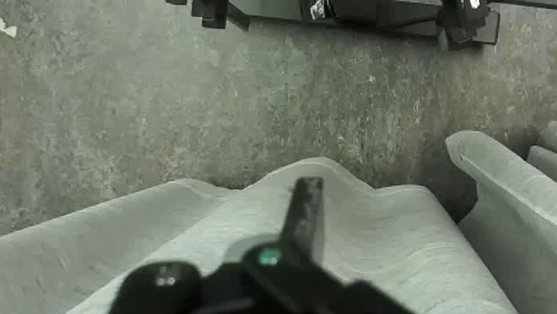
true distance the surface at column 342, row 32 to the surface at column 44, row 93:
2.5 feet
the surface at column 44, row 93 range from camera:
5.1 feet
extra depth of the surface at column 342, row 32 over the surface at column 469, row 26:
3.1 feet
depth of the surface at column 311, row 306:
0.3 feet
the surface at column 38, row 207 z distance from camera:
5.1 feet
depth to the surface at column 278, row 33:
4.7 feet
